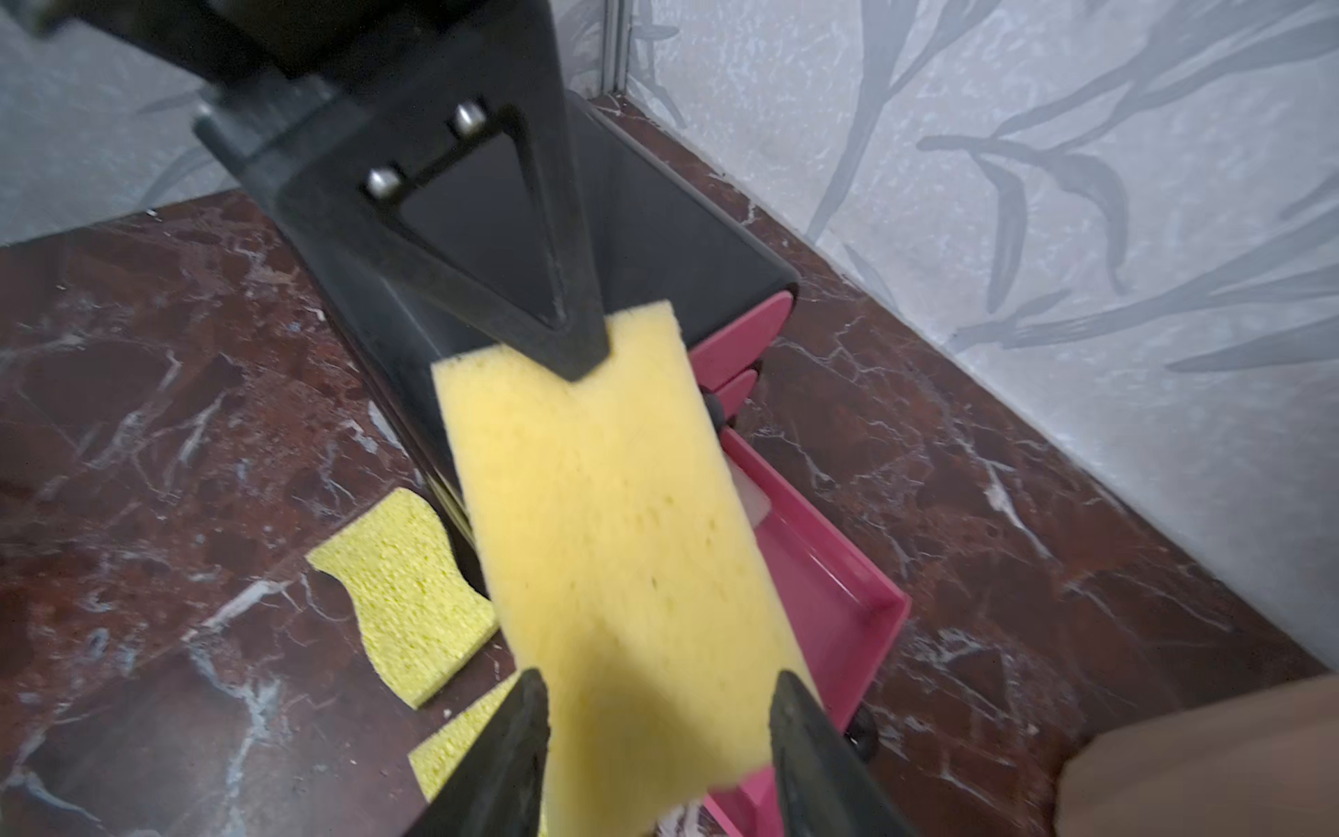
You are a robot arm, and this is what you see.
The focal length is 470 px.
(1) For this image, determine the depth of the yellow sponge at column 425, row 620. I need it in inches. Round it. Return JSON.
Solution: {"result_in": 11}
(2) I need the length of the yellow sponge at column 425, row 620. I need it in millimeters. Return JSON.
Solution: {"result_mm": 111}
